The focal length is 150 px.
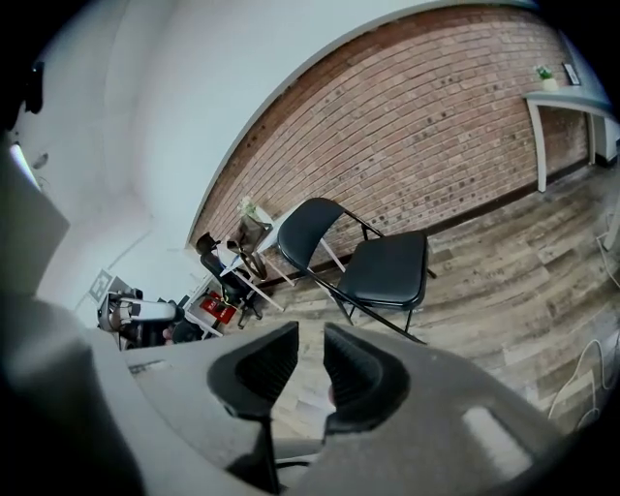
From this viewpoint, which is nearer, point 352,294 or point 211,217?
point 352,294

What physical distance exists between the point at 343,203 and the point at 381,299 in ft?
2.54

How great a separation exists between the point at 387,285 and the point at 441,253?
679 millimetres

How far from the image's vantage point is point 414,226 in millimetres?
1003

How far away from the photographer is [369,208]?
1.03 metres

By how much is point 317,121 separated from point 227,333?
2.60m

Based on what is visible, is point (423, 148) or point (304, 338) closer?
point (423, 148)

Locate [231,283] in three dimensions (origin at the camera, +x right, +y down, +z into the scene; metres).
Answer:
(-0.903, 0.398, 1.480)

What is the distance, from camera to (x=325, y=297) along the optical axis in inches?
49.31

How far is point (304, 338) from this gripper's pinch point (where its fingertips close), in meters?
1.14

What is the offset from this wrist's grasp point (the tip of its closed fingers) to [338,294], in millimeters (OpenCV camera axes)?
(110, 137, 461)

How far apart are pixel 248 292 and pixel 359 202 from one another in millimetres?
1558

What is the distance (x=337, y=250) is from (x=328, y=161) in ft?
2.55

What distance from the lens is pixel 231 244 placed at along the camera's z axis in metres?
0.78

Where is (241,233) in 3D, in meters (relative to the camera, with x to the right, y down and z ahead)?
(-0.426, -0.081, 0.830)

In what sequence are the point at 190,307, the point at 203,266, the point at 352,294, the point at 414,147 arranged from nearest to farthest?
1. the point at 352,294
2. the point at 414,147
3. the point at 190,307
4. the point at 203,266

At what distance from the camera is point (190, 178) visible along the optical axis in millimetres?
1112

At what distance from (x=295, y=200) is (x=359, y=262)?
2.427 ft

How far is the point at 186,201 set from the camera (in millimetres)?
1330

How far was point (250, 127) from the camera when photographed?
31.88 inches

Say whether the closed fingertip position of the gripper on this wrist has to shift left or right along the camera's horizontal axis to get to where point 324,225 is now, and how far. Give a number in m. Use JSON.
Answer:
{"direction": "right", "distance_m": 0.061}

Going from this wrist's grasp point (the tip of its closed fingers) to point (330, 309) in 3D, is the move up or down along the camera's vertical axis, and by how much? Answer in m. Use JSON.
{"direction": "down", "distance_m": 0.442}

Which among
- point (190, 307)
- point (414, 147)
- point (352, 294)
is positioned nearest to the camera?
point (352, 294)

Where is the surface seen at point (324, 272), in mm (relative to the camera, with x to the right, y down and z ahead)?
(122, 272, 1562)

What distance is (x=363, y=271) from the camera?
651mm

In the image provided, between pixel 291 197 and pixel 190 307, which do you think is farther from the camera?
pixel 190 307

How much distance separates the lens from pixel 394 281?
506mm
